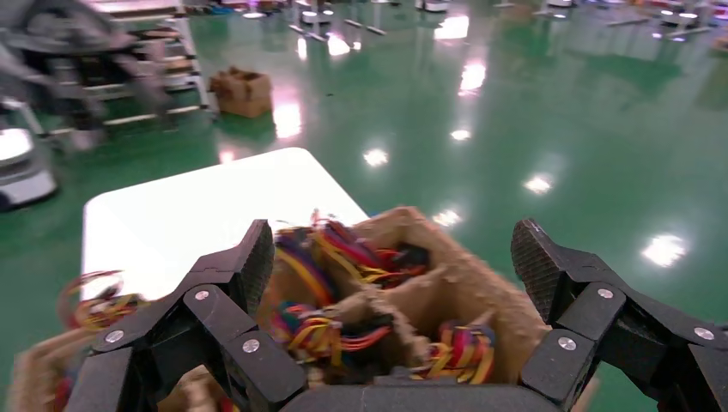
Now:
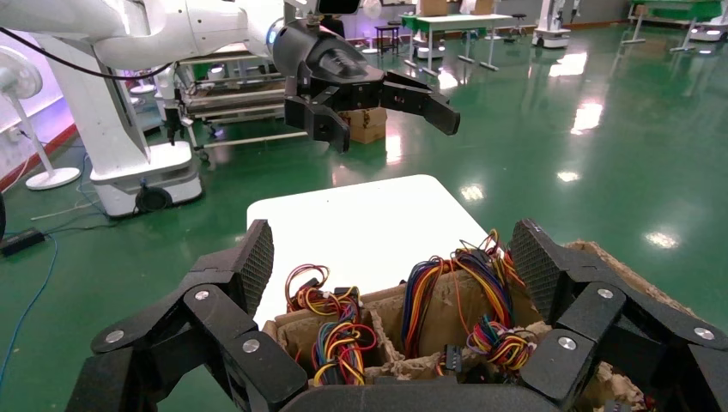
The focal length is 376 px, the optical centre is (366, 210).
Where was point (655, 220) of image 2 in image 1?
[531, 171]
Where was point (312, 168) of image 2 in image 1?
[194, 147]
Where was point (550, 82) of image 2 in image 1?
[436, 46]
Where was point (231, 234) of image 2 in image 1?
hidden
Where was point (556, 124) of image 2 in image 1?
[444, 86]
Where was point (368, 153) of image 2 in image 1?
[256, 127]
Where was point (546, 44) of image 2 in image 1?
[428, 7]
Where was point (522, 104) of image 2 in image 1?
[410, 68]
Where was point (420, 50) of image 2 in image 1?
[305, 14]
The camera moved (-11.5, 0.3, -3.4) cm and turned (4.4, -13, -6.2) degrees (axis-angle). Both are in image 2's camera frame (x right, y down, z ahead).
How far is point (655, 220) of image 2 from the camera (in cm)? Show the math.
Match in image 1: (531, 171)
Lens distortion: small
With the camera's turn undone = (531, 171) rotated by (-4.4, 13, 6.2) degrees = (647, 222)
Shift in x = 647 - 655 = -8 px, too small to triangulate
Depth: about 205.2 cm
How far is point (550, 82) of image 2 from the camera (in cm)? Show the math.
Match in image 1: (436, 46)
Lens distortion: small
With the camera's turn undone = (436, 46) rotated by (-4.4, 13, 6.2) degrees = (543, 82)
Shift in x = 543 - 550 = -7 px, too small to triangulate
Depth: about 433.8 cm
